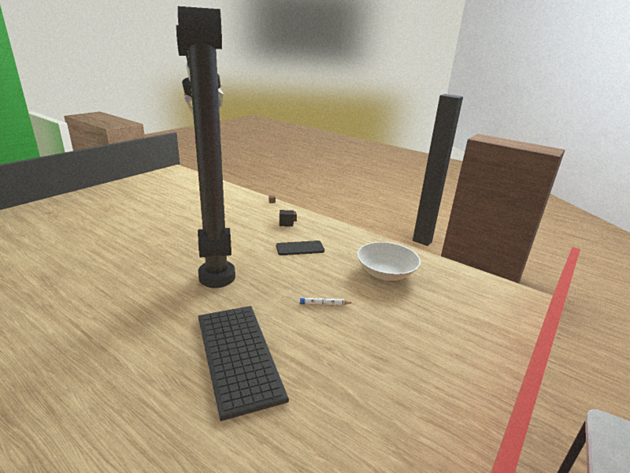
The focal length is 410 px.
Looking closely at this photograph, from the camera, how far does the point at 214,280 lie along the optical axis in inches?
42.42

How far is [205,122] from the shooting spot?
898 mm

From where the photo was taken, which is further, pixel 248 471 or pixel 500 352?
pixel 500 352

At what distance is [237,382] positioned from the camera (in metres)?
0.795

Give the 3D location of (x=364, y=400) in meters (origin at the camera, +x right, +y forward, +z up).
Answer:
(0.096, 0.792, -0.319)

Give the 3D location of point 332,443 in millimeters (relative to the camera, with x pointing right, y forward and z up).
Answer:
(31, 706, -360)

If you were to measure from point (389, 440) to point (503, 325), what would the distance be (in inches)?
18.76

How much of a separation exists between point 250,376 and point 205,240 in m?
0.387

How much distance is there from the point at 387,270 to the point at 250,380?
0.568 metres

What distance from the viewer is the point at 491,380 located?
85.6cm

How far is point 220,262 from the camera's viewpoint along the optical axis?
3.555 ft

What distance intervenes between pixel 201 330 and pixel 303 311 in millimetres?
253

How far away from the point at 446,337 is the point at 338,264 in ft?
1.292

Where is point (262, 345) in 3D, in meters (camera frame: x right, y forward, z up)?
(-0.114, 0.885, -0.238)

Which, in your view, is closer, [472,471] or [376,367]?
[472,471]

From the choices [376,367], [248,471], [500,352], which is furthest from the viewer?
[500,352]

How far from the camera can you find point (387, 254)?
126.3 centimetres

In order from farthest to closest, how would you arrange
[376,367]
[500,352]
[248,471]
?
1. [500,352]
2. [376,367]
3. [248,471]

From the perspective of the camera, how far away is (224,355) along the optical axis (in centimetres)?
85.2

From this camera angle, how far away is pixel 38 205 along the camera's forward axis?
1.492 meters

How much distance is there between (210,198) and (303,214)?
1.984 ft

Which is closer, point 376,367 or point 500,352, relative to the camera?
point 376,367

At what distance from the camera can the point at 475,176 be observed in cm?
256.7
